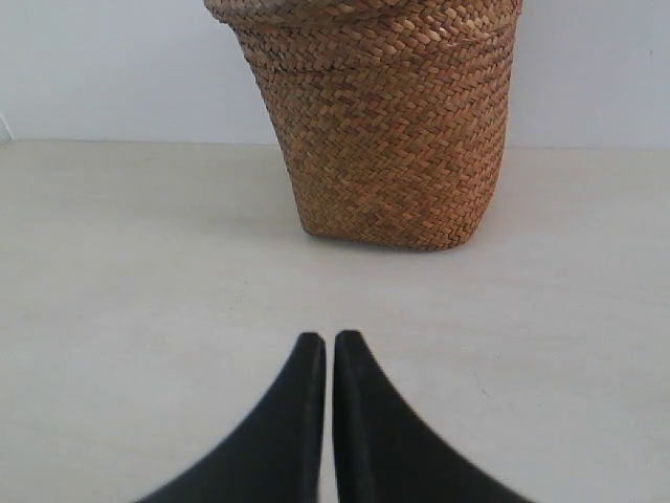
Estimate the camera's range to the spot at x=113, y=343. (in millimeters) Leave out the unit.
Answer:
416
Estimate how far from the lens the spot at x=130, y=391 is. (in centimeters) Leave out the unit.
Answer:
36.7
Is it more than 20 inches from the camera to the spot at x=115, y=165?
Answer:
yes
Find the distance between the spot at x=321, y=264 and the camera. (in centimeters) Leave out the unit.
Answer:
45.8
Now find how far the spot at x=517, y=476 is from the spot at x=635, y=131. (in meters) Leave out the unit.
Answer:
0.399
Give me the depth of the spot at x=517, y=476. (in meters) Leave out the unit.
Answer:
0.266
